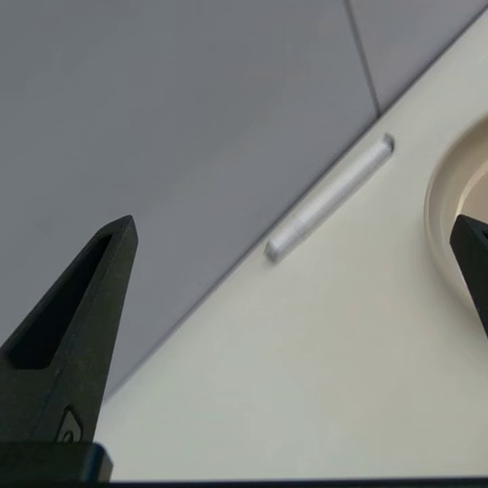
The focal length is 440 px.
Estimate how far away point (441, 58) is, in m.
0.447
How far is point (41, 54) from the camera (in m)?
0.248
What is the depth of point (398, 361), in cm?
32.2
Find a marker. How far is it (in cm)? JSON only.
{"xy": [289, 236], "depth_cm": 40.7}
